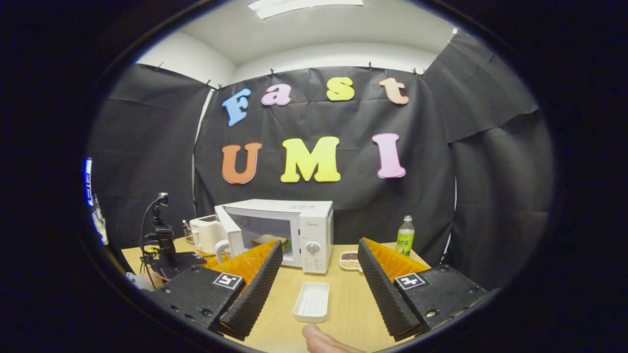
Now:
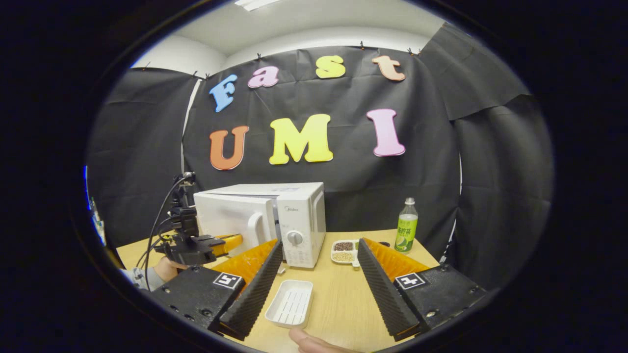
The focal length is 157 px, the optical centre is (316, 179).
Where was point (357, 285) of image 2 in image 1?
[363, 287]
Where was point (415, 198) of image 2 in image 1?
[413, 215]
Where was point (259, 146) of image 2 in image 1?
[271, 164]
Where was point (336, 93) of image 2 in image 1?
[345, 116]
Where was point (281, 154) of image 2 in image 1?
[293, 172]
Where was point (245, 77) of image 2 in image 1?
[258, 92]
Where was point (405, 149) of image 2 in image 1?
[406, 172]
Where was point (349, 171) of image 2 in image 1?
[355, 190]
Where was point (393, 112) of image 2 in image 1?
[396, 136]
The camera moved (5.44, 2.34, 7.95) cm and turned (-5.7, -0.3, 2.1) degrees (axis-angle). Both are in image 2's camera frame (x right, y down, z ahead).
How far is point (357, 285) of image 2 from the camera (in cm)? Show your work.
Same point in image 1: (363, 287)
Lens distortion: too large to triangulate
Depth ≈ 29.4 cm
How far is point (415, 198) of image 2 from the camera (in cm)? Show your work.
Same point in image 1: (413, 215)
Lens distortion: too large to triangulate
Depth ≈ 69.2 cm
